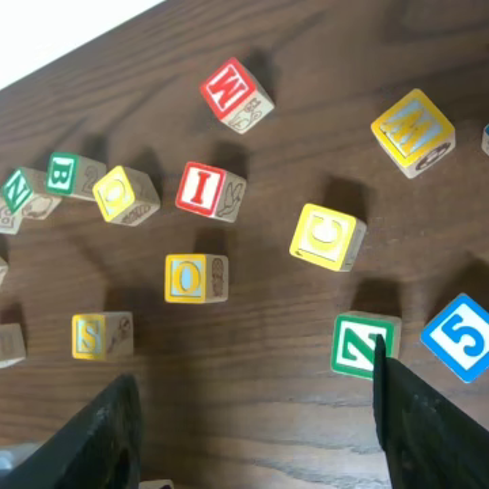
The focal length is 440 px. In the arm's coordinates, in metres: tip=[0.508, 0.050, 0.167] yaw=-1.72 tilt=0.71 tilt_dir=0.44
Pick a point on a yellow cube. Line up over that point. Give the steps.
Yellow cube: at (329, 231)
Where the gripper would land: (368, 349)
Offset right in the picture ≈ -0.017 m
Offset up in the picture ≈ 0.061 m
Picture right, in the arm's axes = (cos(yaw), sin(yaw)) = (cos(-1.72), sin(-1.72)) = (-0.149, -0.989)
Picture up, in the arm's axes = (-sin(yaw), cos(yaw)) = (0.989, -0.149)
Move = offset right × picture right + offset up × picture up = -0.017 × (-0.149, -0.989) + 0.061 × (0.989, -0.149) = (0.063, 0.008) m
Target = tip + move = (0.508, 0.050) + (0.063, 0.008) = (0.571, 0.058) m
Length of the move = √(0.063² + 0.008²) = 0.064 m
Already lined up (within 0.02 m)? 0.064 ≥ 0.02, so no
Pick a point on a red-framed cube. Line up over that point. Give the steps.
Red-framed cube: at (212, 189)
Where the gripper would land: (368, 349)
Offset right in the picture ≈ -0.090 m
Offset up in the picture ≈ 0.092 m
Picture right, in the arm's axes = (cos(yaw), sin(yaw)) = (cos(-1.72), sin(-1.72)) = (-0.149, -0.989)
Picture up, in the arm's axes = (-sin(yaw), cos(yaw)) = (0.989, -0.149)
Move = offset right × picture right + offset up × picture up = -0.090 × (-0.149, -0.989) + 0.092 × (0.989, -0.149) = (0.104, 0.075) m
Target = tip + move = (0.508, 0.050) + (0.104, 0.075) = (0.612, 0.125) m
Length of the move = √(0.104² + 0.075²) = 0.128 m
Already lined up (within 0.02 m)? 0.128 ≥ 0.02, so no
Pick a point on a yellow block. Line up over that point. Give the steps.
Yellow block: at (112, 189)
Where the gripper would land: (368, 349)
Offset right in the picture ≈ -0.169 m
Offset up in the picture ≈ 0.100 m
Picture right, in the arm's axes = (cos(yaw), sin(yaw)) = (cos(-1.72), sin(-1.72)) = (-0.149, -0.989)
Picture up, in the arm's axes = (-sin(yaw), cos(yaw)) = (0.989, -0.149)
Move = offset right × picture right + offset up × picture up = -0.169 × (-0.149, -0.989) + 0.100 × (0.989, -0.149) = (0.124, 0.152) m
Target = tip + move = (0.508, 0.050) + (0.124, 0.152) = (0.632, 0.202) m
Length of the move = √(0.124² + 0.152²) = 0.196 m
Already lined up (within 0.02 m)? 0.196 ≥ 0.02, so no
